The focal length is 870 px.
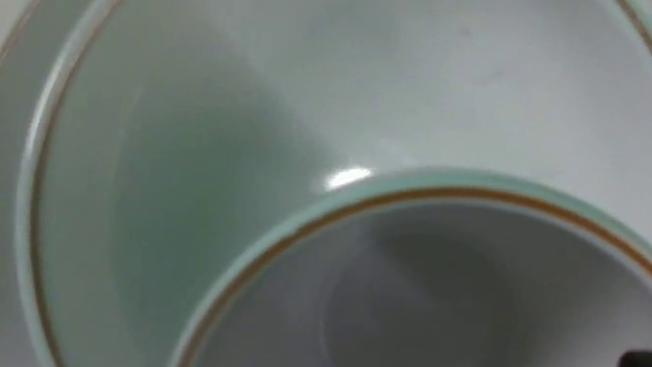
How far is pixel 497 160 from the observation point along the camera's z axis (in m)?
0.21

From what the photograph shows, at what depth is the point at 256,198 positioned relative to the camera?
20.2cm

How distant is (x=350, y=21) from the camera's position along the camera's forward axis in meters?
0.20

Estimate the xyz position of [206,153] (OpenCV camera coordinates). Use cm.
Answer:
(-2.7, -0.7, 19.8)

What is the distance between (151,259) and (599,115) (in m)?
0.11

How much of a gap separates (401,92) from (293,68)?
1.02 inches

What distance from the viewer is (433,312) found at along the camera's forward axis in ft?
0.52

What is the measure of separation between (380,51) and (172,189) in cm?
5.7

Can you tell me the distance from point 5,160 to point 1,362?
0.04 metres

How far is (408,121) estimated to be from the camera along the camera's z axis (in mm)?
204

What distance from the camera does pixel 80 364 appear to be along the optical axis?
0.19 metres

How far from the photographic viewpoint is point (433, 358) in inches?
6.21

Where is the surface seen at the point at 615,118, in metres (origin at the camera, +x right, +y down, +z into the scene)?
(0.068, -0.015, 0.201)

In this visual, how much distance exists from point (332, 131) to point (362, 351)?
6.3 centimetres

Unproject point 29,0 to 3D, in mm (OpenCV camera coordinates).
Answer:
(-62, -38, 188)

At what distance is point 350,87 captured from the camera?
7.98 inches

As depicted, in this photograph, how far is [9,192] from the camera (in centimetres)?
19.3
